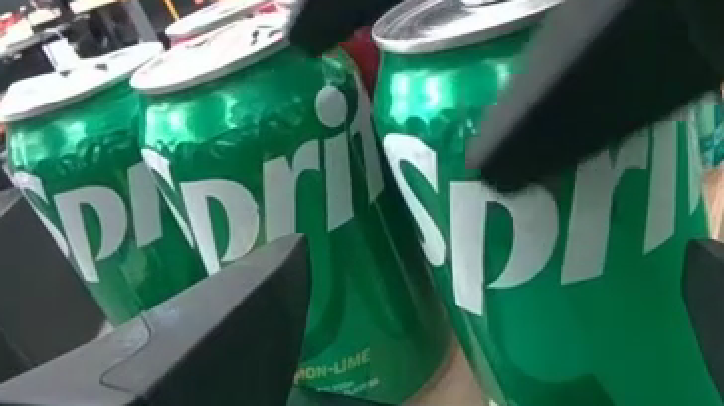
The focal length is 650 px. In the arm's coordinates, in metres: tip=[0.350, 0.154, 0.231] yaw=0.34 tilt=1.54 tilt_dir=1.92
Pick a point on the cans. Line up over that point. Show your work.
Cans: at (490, 383)
Spot straight below the gripper: below the picture
Error right in the picture ≈ -0.014 m
Error up in the picture ≈ 0.033 m
Picture right, in the arm's axes = (cos(yaw), sin(yaw)) = (cos(0.34), sin(0.34)) = (0.943, 0.333)
Picture up, in the arm's axes = (-sin(yaw), cos(yaw)) = (-0.333, 0.943)
Move = error right * picture right + error up * picture up = -0.014 * (0.943, 0.333) + 0.033 * (-0.333, 0.943) = (-0.024, 0.026) m
Goal = tip + move = (0.350, 0.154) + (-0.024, 0.026) = (0.326, 0.180) m
Length of the move = sqrt((-0.024)^2 + 0.026^2) = 0.035 m
Already lined up (within 0.02 m)? 0.035 >= 0.02, so no
